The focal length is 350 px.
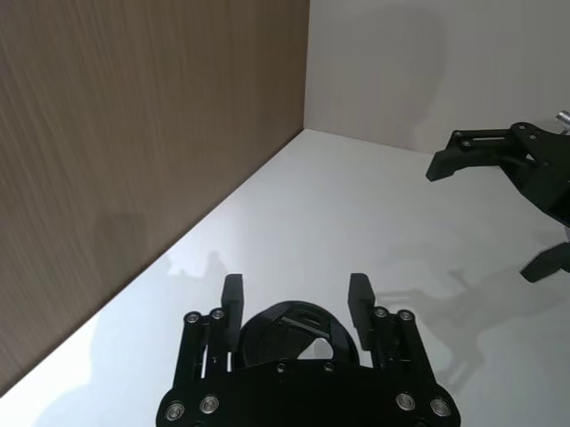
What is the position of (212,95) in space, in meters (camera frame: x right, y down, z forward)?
(-0.093, -0.156, 0.455)

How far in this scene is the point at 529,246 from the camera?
0.511 metres

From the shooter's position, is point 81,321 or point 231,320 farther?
point 81,321

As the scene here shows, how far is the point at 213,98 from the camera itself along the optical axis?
459mm

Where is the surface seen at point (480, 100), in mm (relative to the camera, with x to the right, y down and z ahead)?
(344, -202, 608)

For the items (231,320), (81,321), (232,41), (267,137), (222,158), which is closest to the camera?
(231,320)

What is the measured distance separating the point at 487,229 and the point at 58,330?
0.582 meters

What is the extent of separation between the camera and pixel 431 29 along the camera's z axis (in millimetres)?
574

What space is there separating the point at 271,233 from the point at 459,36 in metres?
0.442

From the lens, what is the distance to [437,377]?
0.336 meters

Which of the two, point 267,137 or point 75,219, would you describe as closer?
point 75,219

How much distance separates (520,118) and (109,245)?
668 mm

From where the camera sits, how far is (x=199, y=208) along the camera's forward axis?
0.513 metres

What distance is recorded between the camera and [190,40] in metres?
0.386

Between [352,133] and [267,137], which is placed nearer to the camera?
[267,137]

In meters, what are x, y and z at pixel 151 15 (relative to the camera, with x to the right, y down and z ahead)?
(-0.125, -0.189, 0.329)

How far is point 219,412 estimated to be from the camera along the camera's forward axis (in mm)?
113

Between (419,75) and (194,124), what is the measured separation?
1.395 ft

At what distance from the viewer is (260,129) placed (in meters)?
0.613

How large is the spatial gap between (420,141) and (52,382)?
691 millimetres

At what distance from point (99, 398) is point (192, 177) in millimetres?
272

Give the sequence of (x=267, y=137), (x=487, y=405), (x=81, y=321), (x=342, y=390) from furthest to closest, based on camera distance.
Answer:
(x=267, y=137) > (x=81, y=321) > (x=487, y=405) > (x=342, y=390)

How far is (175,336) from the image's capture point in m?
0.363
